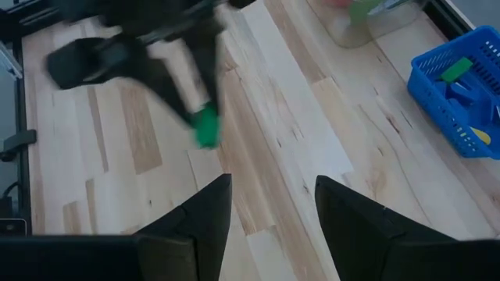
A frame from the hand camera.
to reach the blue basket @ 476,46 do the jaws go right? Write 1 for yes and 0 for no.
1

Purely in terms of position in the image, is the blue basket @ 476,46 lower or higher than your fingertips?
Higher

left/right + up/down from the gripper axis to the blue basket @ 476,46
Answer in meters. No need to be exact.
Right 0.30 m, then up 0.06 m

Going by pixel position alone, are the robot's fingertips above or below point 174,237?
Above

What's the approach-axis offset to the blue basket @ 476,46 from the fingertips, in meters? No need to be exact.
About 0.27 m

